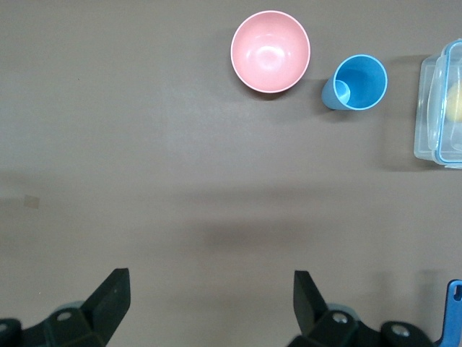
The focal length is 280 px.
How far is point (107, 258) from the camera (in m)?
0.568
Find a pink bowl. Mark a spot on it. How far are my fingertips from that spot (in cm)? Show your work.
Where the fingertips would meet: at (214, 276), depth ~ 16.4 cm
Pink bowl: at (270, 46), depth ~ 50.9 cm
Ahead = object depth - fingertip depth = 50.9 - 16.4 = 34.5 cm
Right of the fingertips ~ 7.9 cm
Down from the fingertips ~ -29.4 cm
Distance = sqrt(ahead**2 + right**2 + down**2) = sqrt(34.5**2 + 7.9**2 + (-29.4)**2) = 46.0 cm
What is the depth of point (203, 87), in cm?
53.0
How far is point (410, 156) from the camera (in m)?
0.540
